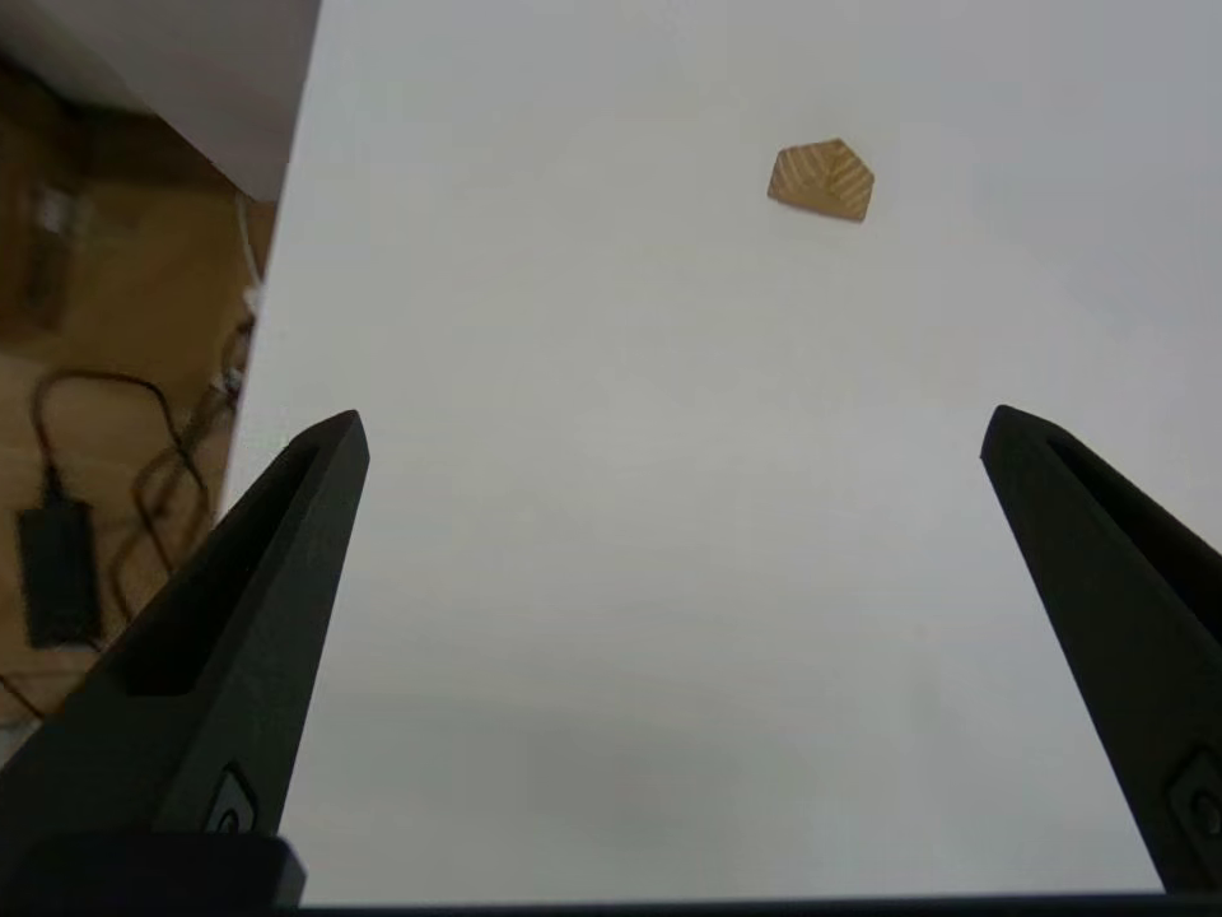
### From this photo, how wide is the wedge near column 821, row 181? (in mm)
34

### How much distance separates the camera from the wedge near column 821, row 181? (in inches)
15.1

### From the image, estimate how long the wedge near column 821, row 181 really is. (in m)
0.048

